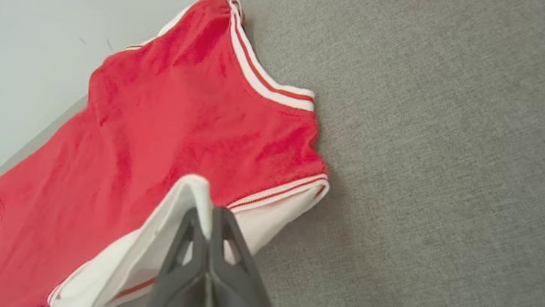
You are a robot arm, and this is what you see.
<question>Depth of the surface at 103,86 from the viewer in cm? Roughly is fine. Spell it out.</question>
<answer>thirty-six centimetres</answer>
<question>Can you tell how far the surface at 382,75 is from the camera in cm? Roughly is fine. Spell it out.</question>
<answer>twenty-two centimetres</answer>
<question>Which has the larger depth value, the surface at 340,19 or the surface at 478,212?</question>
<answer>the surface at 340,19</answer>
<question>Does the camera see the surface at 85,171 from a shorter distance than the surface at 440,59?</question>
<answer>no</answer>
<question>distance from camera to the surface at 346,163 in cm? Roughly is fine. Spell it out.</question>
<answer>twenty centimetres</answer>
